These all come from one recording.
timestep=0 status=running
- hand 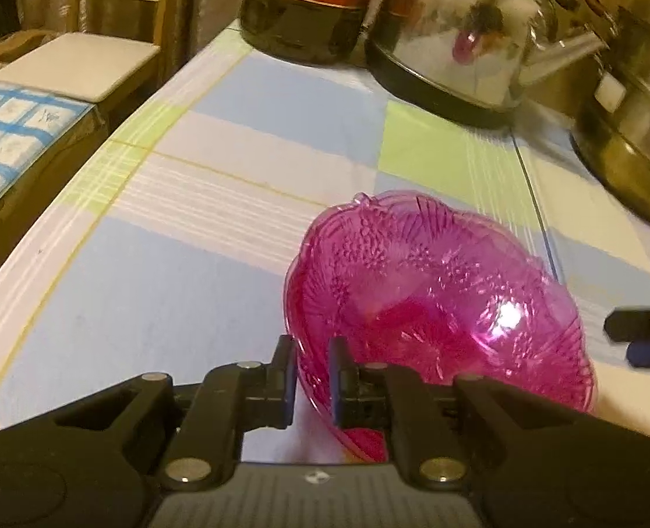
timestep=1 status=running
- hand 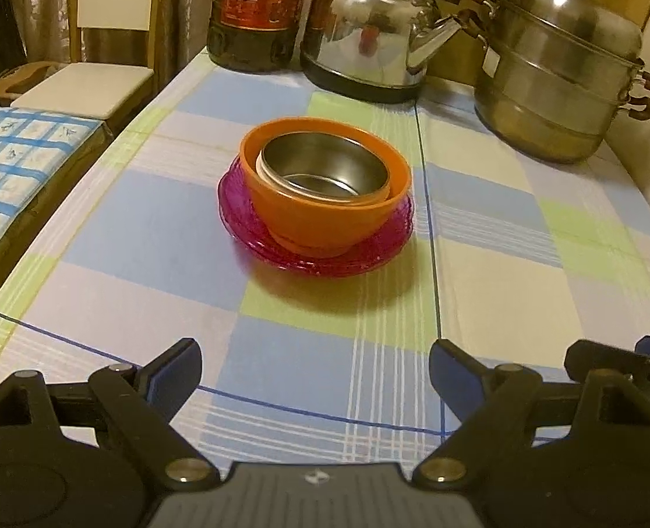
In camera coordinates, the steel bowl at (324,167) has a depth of 41.4cm.
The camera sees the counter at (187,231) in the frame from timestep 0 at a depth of 26.8cm.
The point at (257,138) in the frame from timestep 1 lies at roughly 37.7cm from the camera.
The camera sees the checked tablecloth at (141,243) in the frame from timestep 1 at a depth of 38.2cm.
